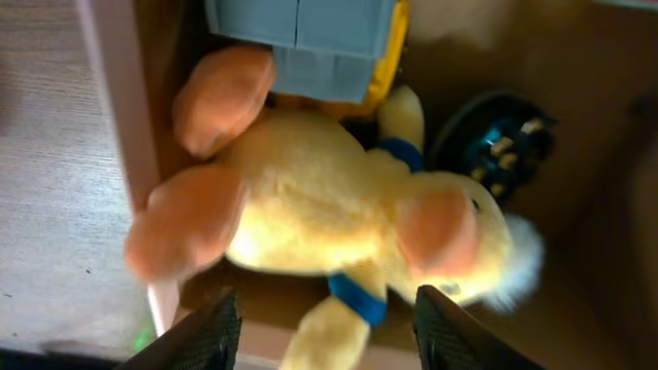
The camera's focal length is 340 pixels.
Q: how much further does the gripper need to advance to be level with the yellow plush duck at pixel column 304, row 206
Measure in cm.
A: 2.1
